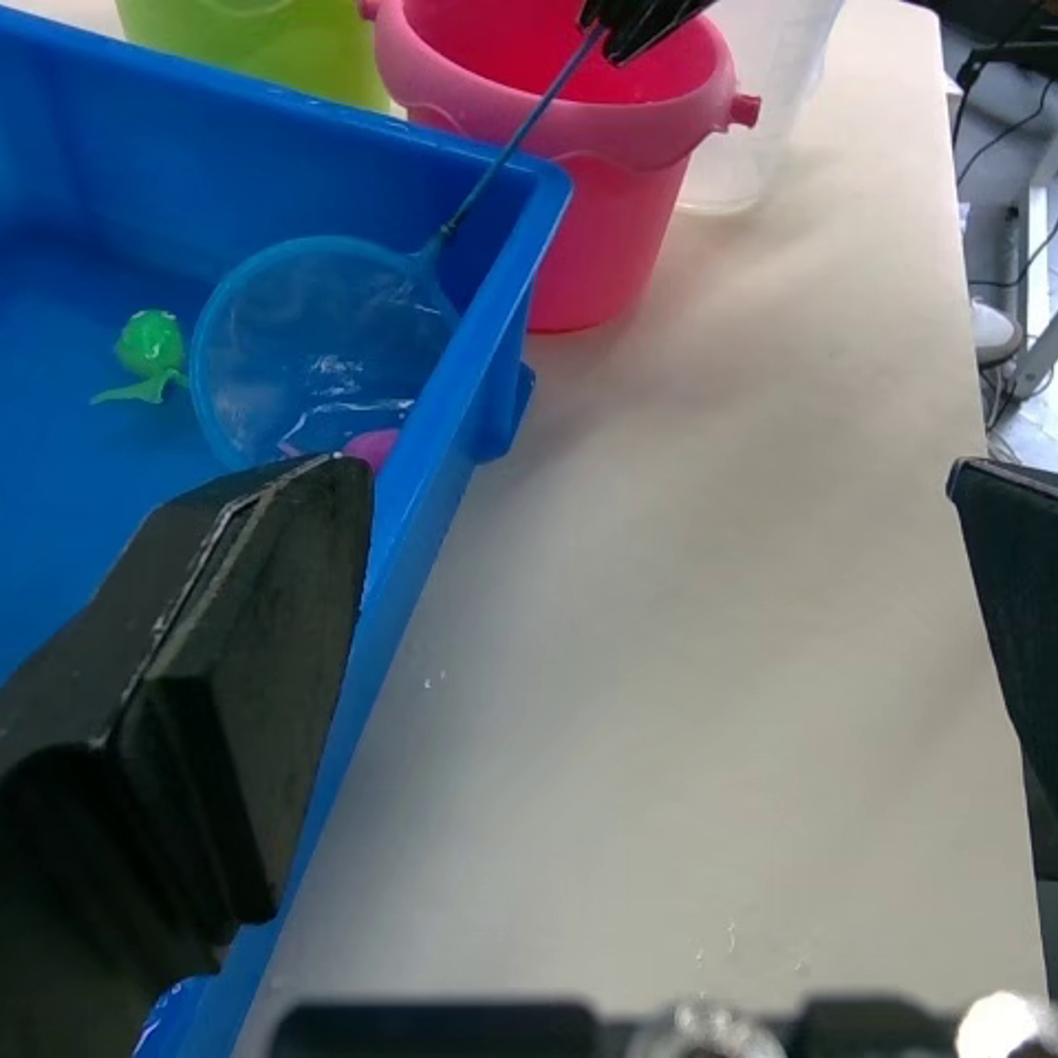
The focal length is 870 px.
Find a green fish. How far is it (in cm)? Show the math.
Pixel: (148, 347)
Opposite edges: (136, 314), (139, 400)
Apparent size = sqrt((139 - 136)**2 + (400 - 314)**2) = 86 px
Actual size ~ 2.7 cm
Distance from the camera = focal length * actual size / apparent size = 870 * 2.7 / 86 = 27.3 cm
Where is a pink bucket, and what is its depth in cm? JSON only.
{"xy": [624, 197], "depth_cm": 28.4}
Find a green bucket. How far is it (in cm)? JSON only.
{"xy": [261, 49], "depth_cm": 30.8}
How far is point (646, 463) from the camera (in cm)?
29.6
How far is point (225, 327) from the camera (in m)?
0.234
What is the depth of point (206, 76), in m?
0.244
